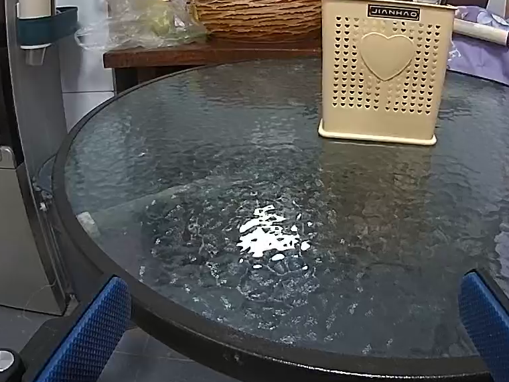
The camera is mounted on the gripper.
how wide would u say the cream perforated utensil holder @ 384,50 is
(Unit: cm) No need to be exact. 13 cm
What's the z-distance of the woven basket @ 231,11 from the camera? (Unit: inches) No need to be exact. It's about 37 in away.
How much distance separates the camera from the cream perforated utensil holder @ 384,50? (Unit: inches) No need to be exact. Depth: 16 in.
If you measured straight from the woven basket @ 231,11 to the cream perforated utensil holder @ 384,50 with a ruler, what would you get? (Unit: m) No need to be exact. About 0.64 m apart.
